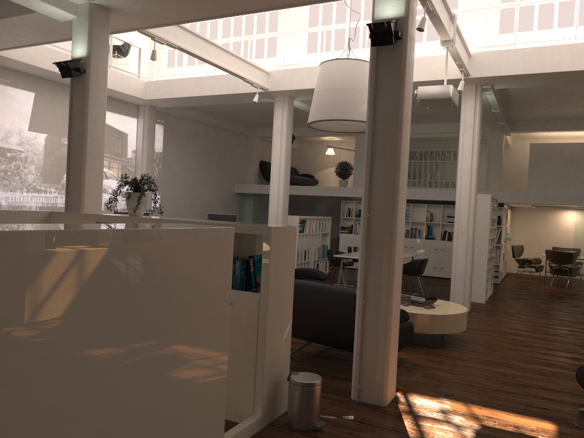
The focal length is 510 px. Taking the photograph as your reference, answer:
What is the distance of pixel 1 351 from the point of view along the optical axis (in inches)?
95.5

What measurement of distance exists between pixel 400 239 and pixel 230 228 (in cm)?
224

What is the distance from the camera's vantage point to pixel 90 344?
2.90m

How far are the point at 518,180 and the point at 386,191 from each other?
1672 cm

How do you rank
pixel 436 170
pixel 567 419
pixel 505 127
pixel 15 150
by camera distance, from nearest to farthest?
pixel 567 419, pixel 15 150, pixel 505 127, pixel 436 170

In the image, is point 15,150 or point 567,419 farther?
point 15,150

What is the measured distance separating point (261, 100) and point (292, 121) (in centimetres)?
109

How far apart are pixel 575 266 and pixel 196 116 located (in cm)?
1306

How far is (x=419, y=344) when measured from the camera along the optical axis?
8229 mm

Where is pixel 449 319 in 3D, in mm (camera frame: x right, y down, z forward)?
(2466, 1580, 7938)

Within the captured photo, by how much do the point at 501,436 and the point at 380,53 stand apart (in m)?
4.08

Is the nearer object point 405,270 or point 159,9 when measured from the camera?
point 159,9

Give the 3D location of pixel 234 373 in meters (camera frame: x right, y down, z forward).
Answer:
(-0.55, 1.50, 4.89)

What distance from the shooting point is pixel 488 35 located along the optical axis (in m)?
11.3

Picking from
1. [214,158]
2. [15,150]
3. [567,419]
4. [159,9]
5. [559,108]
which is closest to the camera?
[567,419]

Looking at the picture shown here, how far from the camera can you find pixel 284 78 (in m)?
12.4

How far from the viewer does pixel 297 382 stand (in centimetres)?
479

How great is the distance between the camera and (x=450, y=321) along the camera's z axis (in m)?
7.95

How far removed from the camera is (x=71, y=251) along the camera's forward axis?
9.02ft

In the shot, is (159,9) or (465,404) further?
(159,9)

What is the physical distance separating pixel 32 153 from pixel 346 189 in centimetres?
1018

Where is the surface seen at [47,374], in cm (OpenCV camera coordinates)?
(-128, 82, 266)

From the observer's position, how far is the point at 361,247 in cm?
558
